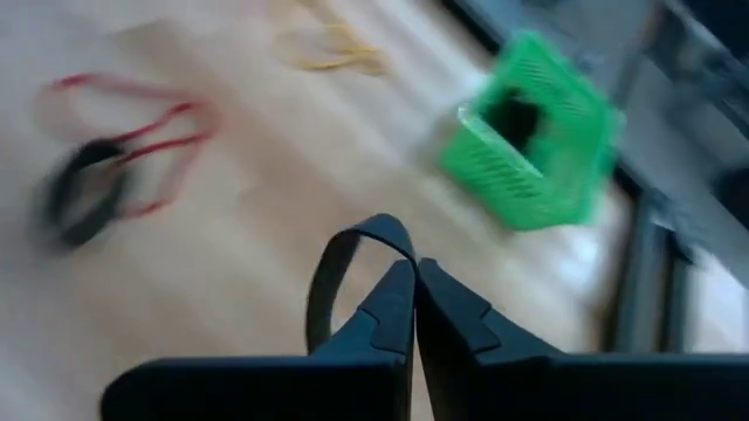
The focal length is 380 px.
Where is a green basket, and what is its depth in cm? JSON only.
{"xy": [540, 186], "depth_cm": 24.7}
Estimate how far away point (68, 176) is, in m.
0.17
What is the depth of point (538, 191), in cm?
25.1
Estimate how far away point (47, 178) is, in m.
0.17
